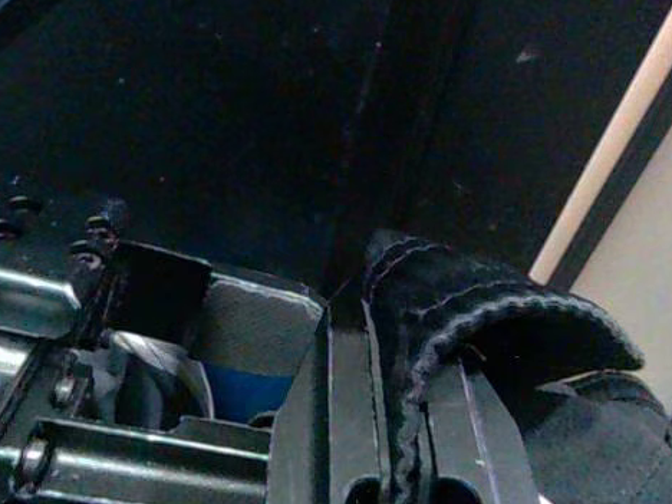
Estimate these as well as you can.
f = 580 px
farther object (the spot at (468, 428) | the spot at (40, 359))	The spot at (40, 359).
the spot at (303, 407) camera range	7.6 cm.
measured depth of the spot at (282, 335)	14.3 cm.
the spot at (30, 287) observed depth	8.9 cm.
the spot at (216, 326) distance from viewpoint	14.4 cm.
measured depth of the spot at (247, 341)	14.5 cm.
